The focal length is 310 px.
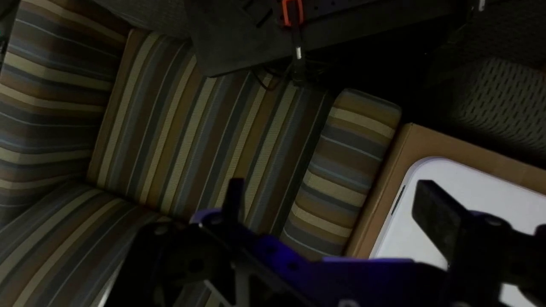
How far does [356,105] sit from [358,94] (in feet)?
0.078

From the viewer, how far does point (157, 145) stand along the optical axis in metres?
0.875

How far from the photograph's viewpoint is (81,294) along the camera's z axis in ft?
2.106

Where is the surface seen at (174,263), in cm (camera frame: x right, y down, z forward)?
(-3.1, 3.4, 9.9)

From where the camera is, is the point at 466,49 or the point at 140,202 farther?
the point at 140,202

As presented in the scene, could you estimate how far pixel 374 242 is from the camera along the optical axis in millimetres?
557

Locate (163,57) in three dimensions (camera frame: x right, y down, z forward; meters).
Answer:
(-0.303, -0.271, 0.866)

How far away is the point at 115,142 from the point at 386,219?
2.475ft

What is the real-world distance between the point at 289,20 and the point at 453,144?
356mm

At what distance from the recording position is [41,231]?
28.26 inches

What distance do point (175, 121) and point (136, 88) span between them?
0.150 m

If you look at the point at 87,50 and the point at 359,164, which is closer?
the point at 359,164

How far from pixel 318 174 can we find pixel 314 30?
0.874 feet

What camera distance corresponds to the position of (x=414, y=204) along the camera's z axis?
0.162 m

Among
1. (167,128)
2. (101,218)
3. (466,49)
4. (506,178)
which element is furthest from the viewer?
(167,128)

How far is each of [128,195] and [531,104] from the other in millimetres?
958

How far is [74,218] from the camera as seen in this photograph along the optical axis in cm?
75.9

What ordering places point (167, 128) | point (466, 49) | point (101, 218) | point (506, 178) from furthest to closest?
point (167, 128), point (101, 218), point (466, 49), point (506, 178)

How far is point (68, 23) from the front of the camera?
2.359 feet

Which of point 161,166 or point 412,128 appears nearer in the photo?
point 412,128

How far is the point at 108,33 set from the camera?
835mm

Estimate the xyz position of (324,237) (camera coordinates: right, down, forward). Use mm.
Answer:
(99, 160, 604)

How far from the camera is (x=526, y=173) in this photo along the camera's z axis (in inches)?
21.30
